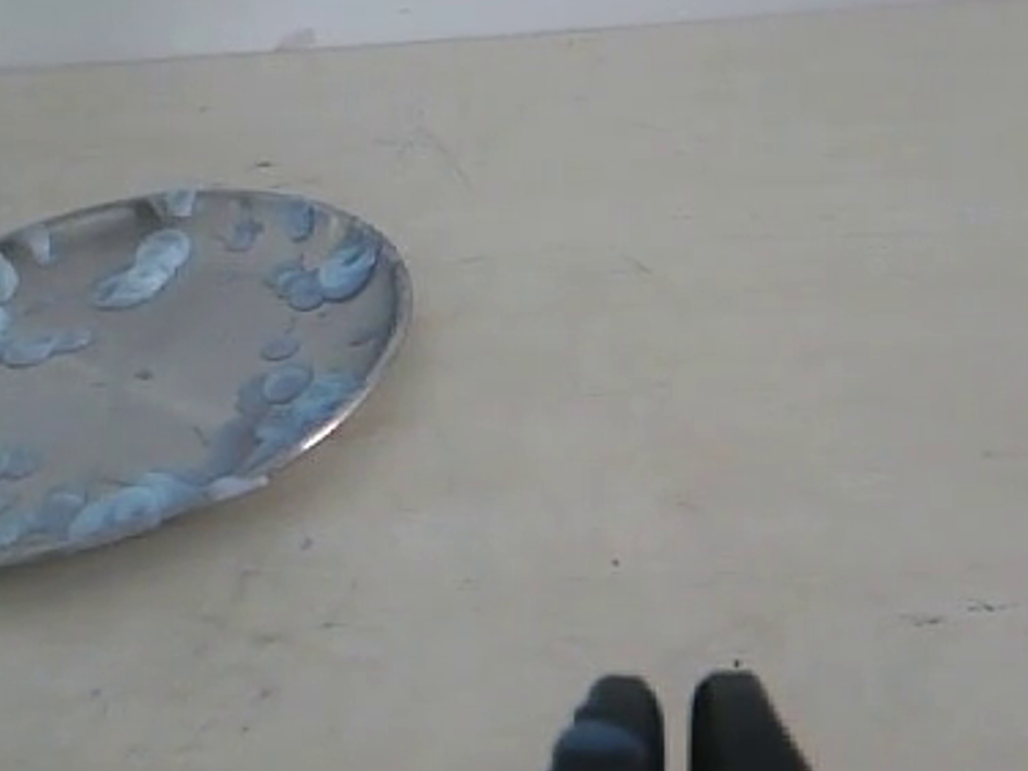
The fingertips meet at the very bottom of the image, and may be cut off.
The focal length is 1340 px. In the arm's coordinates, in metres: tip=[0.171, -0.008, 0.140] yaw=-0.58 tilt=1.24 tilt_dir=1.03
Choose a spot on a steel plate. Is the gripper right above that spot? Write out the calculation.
Steel plate: at (91, 367)
Where the gripper would land: below the picture
Offset right in the picture ≈ -0.223 m
Offset up in the picture ≈ 0.301 m
Picture right, in the arm's axes = (cos(yaw), sin(yaw)) = (cos(-0.58), sin(-0.58)) = (0.836, -0.548)
Picture up, in the arm's axes = (-sin(yaw), cos(yaw)) = (0.548, 0.836)
Move = offset right · picture right + offset up · picture up = -0.223 · (0.836, -0.548) + 0.301 · (0.548, 0.836) = (-0.021, 0.374) m
Target = tip + move = (0.171, -0.008) + (-0.021, 0.374) = (0.150, 0.366) m
Distance to move = √((-0.021)² + 0.374²) = 0.375 m
Lined up (within 0.02 m)? 0.375 ≥ 0.02, so no
